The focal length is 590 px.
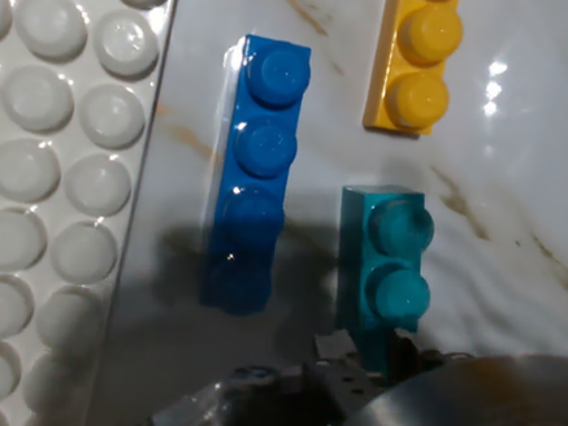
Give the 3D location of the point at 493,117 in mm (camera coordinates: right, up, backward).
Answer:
(117, 54, -334)

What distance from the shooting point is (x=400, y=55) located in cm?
29.7

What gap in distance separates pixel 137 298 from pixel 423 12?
20.1 cm

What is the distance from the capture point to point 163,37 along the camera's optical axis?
0.871 ft

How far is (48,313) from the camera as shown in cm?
26.3

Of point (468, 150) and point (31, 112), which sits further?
point (468, 150)

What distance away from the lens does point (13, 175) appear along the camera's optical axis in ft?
0.824

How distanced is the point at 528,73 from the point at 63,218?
10.25 inches

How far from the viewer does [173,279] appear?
1.011 ft

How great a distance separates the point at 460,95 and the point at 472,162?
3.8 centimetres

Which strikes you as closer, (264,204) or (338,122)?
(264,204)

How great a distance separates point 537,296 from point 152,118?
24.6cm

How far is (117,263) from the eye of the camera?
278mm

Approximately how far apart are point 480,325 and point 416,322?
0.269 ft

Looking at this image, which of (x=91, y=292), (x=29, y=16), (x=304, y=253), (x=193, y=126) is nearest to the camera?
(x=29, y=16)

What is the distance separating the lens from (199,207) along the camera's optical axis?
0.306 m

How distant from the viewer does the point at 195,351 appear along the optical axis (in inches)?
12.45

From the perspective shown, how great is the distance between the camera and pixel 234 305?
26.0 centimetres

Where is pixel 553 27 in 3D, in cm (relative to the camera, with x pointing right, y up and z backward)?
(15.0, 10.3, -33.4)

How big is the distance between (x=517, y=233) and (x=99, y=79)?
24.6cm

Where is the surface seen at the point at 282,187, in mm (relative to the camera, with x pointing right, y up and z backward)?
(-1, 12, -273)

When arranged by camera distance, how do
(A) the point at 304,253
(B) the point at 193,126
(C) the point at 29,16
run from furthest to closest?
1. (A) the point at 304,253
2. (B) the point at 193,126
3. (C) the point at 29,16

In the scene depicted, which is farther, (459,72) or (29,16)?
(459,72)
